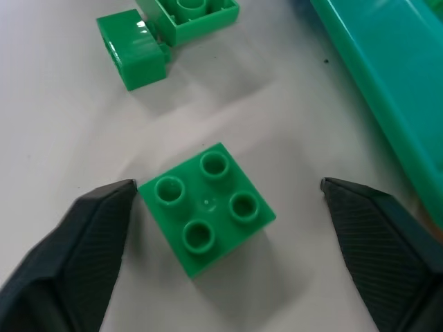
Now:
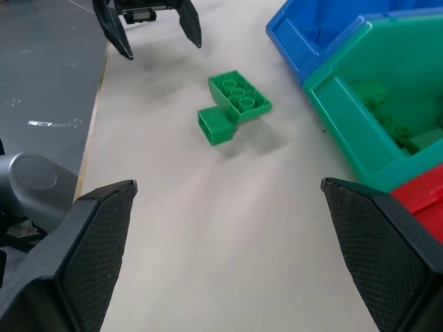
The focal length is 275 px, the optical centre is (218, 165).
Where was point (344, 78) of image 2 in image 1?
out of view
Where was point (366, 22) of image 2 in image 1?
out of view
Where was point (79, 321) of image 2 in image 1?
on the gripper
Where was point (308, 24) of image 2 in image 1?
out of view
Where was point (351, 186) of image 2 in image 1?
on the gripper
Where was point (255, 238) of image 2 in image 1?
hidden
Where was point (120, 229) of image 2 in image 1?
on the gripper
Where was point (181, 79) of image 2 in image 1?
out of view
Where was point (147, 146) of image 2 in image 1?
[3, 91]
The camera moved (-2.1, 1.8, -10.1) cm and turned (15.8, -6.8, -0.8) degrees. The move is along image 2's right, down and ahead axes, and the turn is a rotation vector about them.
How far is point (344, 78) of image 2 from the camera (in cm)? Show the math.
In image 1: out of view, so can't triangulate
Estimated depth: about 21.7 cm
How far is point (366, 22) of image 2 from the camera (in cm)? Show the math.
In image 1: out of view, so can't triangulate
Estimated depth: about 19.3 cm
